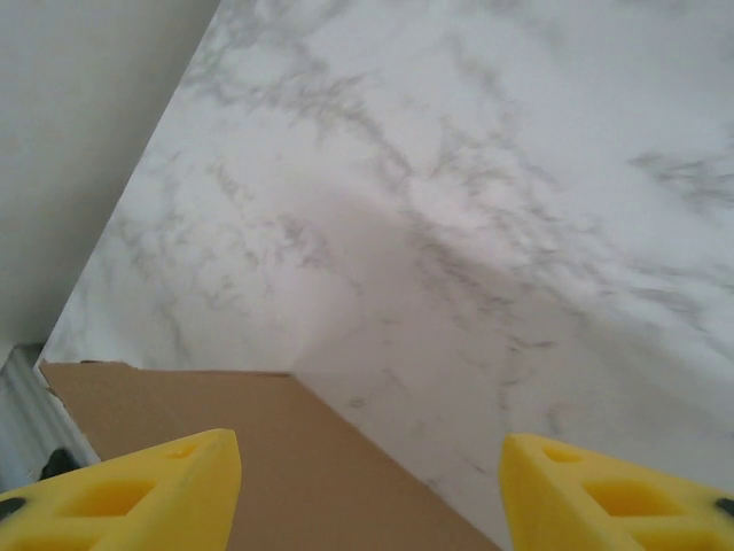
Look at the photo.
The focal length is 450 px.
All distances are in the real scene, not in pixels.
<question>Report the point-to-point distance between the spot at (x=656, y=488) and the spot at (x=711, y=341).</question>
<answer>Roughly 25.5 centimetres</answer>
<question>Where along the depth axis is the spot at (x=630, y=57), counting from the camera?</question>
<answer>Roughly 32.0 centimetres</answer>
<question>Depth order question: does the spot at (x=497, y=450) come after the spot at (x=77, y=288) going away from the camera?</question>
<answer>No</answer>
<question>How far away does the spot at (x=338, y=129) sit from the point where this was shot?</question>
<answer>Roughly 44.4 centimetres</answer>
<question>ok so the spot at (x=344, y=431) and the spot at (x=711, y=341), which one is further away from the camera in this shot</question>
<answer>The spot at (x=344, y=431)</answer>
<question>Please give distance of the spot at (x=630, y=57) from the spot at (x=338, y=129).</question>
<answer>Roughly 24.9 centimetres</answer>
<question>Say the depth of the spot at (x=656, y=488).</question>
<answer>Roughly 6.7 centimetres</answer>
